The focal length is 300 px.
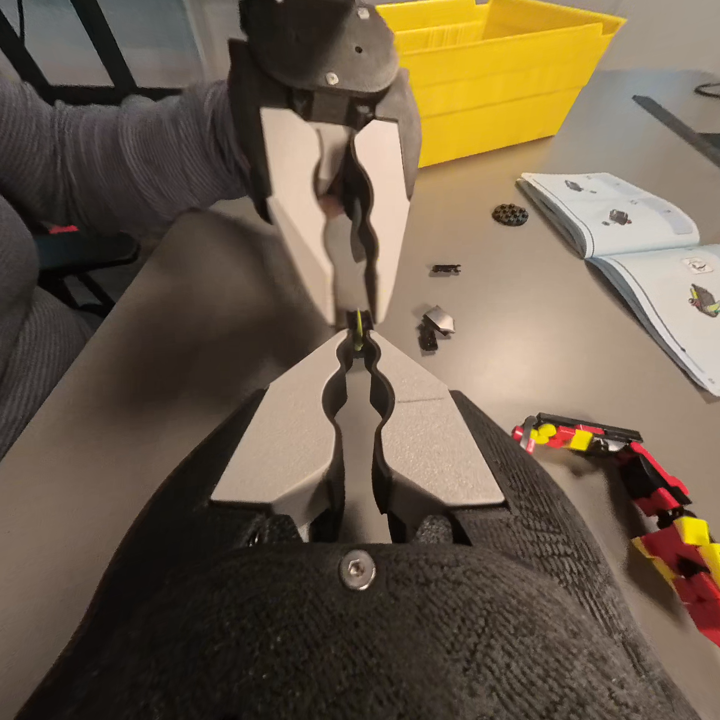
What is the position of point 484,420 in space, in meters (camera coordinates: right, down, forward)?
(0.035, 0.017, 0.084)

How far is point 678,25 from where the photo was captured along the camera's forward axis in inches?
75.67

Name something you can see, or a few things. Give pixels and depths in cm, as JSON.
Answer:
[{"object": "yellow bin", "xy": [502, 78], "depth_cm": 30.0}]

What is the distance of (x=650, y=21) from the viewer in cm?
191.7

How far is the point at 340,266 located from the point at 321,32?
5.40 inches

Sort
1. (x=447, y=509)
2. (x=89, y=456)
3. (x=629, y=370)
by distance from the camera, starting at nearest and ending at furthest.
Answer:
(x=447, y=509), (x=89, y=456), (x=629, y=370)

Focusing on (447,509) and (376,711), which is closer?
(376,711)

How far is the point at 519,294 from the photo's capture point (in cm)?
23.4

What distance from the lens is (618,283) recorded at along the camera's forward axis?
0.760ft

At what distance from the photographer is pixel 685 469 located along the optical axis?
15.9cm

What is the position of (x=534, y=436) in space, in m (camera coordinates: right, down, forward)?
(0.088, 0.039, 0.152)

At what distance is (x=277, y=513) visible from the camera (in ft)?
0.208

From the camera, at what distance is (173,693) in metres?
0.038

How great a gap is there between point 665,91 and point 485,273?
0.562m

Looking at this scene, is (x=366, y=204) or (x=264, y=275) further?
(x=264, y=275)

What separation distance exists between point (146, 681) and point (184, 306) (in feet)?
0.778

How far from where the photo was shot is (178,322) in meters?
0.225
